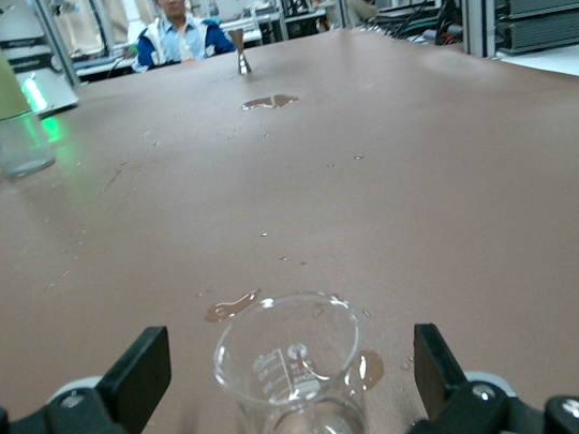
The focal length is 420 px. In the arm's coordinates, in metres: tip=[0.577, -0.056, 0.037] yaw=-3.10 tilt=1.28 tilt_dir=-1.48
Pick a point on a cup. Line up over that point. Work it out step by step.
Cup: pixel (286, 353)
Spot straight below the gripper: (311, 398)
Error right in the picture ~ -0.015 m
Error up in the picture ~ 0.034 m
Picture right, in the arm's axes = (cos(yaw), sin(yaw)) = (cos(-3.10), sin(-3.10)) = (-0.999, -0.042)
Picture up, in the arm's axes = (-sin(yaw), cos(yaw)) = (0.042, -0.999)
Move = error right * picture right + error up * picture up = -0.015 * (-0.999, -0.042) + 0.034 * (0.042, -0.999) = (0.016, -0.033) m
Goal = tip + move = (0.577, -0.056) + (0.016, -0.033) = (0.593, -0.089) m
Distance to move = sqrt(0.016**2 + (-0.033)**2) = 0.037 m
Lined up before moving (within 0.02 m)? 0.037 >= 0.02, so no
